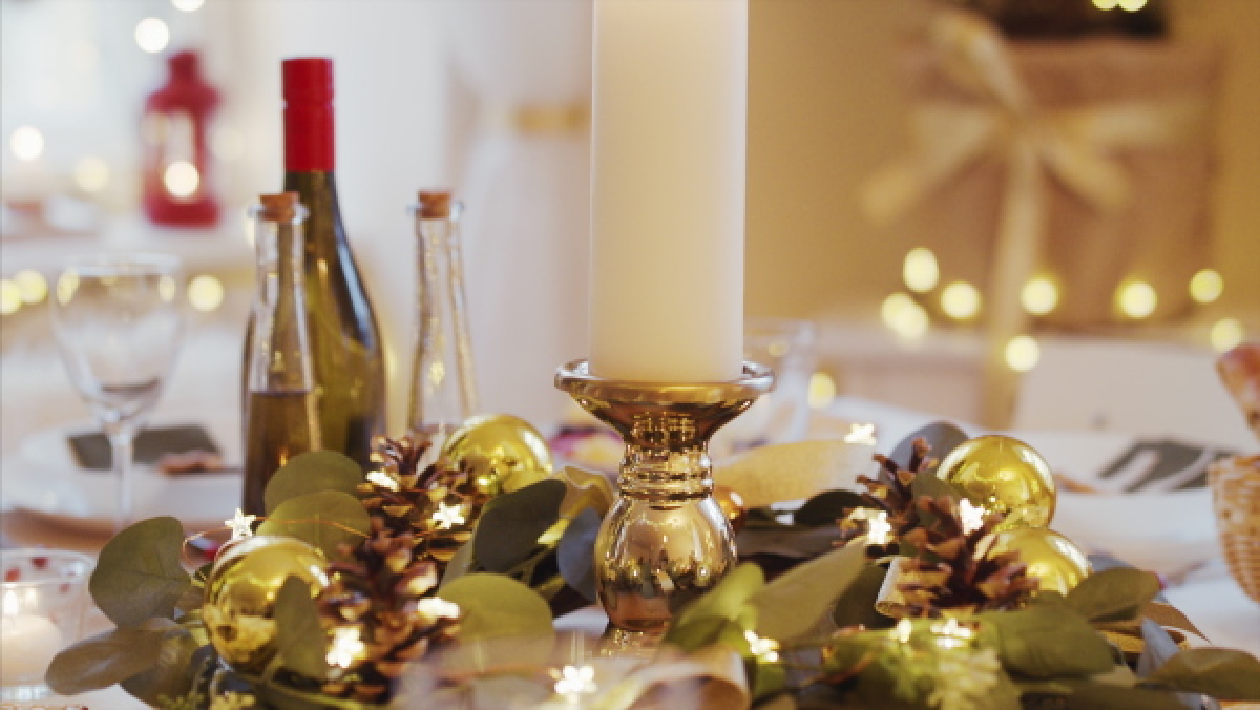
Say which is more distant from the camera: the gold candle holder at [662, 494] or the wine glass at [118, 345]. -> The wine glass, by depth.
Ranking the surface at [141, 568] and the red lantern at [179, 148] by distance from the camera, which comes out farther? -> The red lantern at [179, 148] lies farther out.
Find the depth of the surface at [1042, 171]. Round it. -> Roughly 2.9 m.
In this picture, how far from the camera is the surface at [752, 608]? Round it. -> I'd estimate 0.9 m.
Range to the surface at [929, 175]? Round it. -> I'd say 3.0 m.
Estimate, in the real 3D scene, the distance from the wine glass at [118, 345] to the red lantern at [179, 148]. Round it. -> 1.8 m or so.
